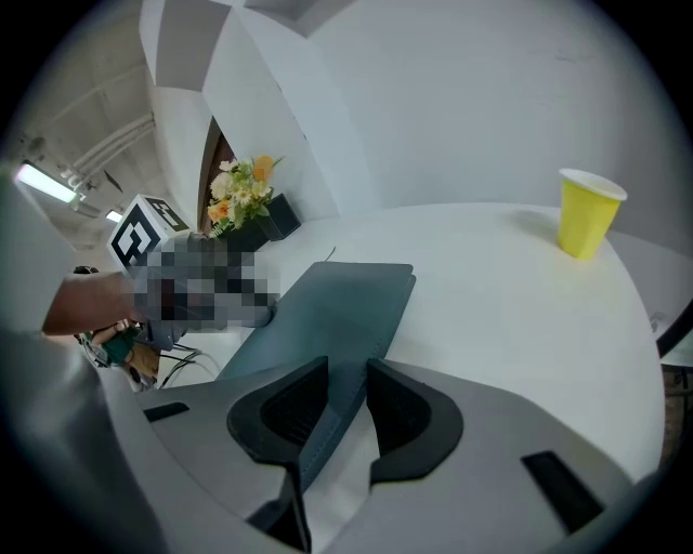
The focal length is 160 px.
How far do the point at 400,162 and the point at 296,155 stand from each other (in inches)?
10.64

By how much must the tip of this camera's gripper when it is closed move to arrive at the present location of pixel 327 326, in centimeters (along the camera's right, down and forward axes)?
(-1.1, -1.1, 3.2)

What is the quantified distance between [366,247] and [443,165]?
0.199m

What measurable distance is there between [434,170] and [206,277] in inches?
14.35

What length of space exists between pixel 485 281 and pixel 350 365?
0.447ft

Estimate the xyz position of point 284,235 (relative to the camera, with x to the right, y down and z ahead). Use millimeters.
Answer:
(-199, -132, 479)

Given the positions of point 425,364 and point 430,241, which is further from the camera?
point 430,241

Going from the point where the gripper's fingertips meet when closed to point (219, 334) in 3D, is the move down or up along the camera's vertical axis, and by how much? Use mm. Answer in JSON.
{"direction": "down", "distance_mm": 41}

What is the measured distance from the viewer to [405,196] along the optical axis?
11.74 inches

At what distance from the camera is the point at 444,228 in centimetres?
20.2

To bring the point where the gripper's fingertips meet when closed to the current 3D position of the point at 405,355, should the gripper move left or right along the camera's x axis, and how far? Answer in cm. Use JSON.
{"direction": "right", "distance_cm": 4.8}

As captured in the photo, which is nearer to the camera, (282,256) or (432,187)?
(432,187)

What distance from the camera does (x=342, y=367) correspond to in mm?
113

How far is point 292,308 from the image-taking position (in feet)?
0.548

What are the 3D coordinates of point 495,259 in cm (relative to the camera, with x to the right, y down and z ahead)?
(14.9, -1.9, 13.2)

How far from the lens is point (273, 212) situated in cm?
43.6

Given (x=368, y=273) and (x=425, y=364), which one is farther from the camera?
(x=368, y=273)

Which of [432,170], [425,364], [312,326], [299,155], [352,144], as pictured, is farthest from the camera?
[299,155]

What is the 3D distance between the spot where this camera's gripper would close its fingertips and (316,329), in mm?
40

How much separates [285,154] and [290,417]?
0.528m

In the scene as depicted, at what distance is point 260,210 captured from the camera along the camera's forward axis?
0.359 m

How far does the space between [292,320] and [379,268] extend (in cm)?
10.1

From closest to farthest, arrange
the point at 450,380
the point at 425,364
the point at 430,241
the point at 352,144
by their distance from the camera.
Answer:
the point at 450,380, the point at 425,364, the point at 430,241, the point at 352,144

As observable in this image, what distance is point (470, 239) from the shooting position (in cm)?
16.6

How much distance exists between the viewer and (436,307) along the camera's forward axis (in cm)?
12.5

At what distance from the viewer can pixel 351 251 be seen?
0.251 meters

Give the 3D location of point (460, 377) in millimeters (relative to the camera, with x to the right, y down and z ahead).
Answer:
(71, 63, 81)
